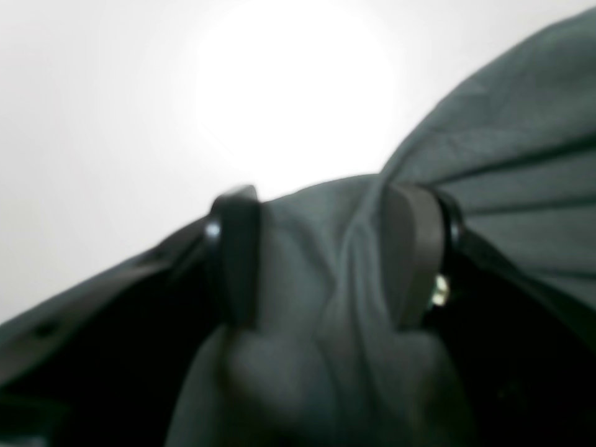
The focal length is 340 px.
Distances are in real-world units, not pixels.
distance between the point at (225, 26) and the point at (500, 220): 0.116 m
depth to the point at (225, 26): 0.120 m
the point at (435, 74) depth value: 0.109 m
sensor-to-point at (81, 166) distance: 0.130 m
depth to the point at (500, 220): 0.111 m
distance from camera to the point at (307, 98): 0.116 m
